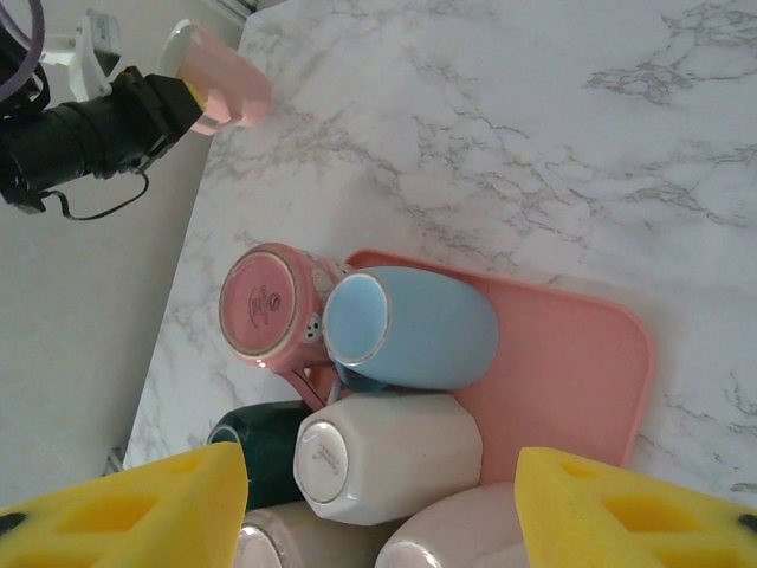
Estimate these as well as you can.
As pictured, are the gripper fingers to the left or the right of the blue mug seen at (414,328)?
left
Give the horizontal direction the dark green mug seen at (264,428) has to move in to be centred in the image.
right
In the photo, does the dark green mug seen at (264,428) lie right or left of the white mug seen at (468,529)?
left
